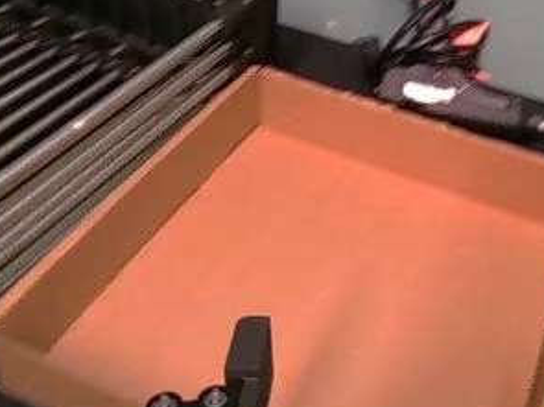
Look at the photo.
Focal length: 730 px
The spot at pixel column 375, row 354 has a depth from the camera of 12.5 inches.
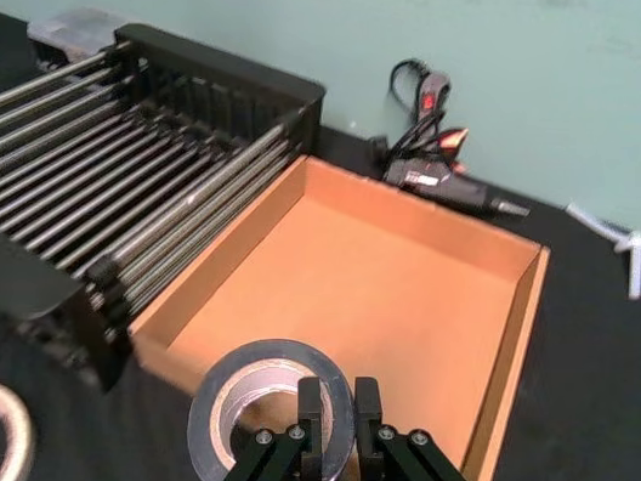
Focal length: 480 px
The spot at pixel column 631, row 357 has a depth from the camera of 12.7 inches.
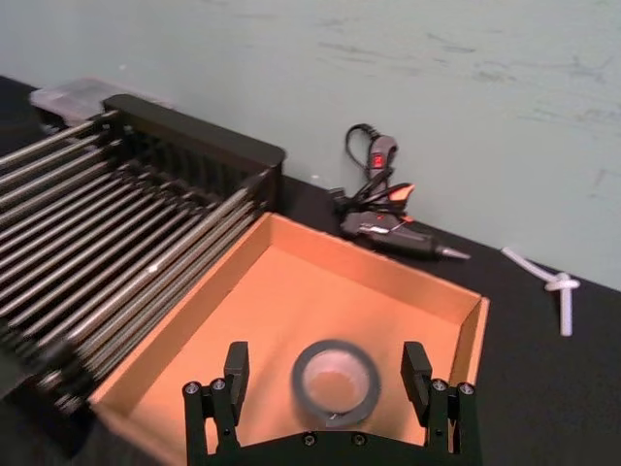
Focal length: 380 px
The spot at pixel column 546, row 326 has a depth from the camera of 13.0 inches.
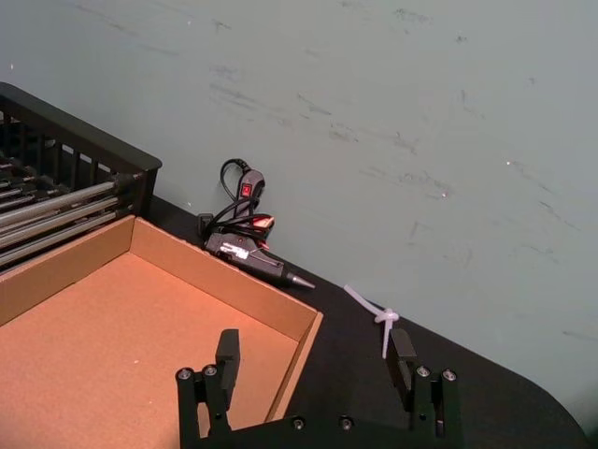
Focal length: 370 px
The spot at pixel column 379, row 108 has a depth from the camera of 13.9 inches.
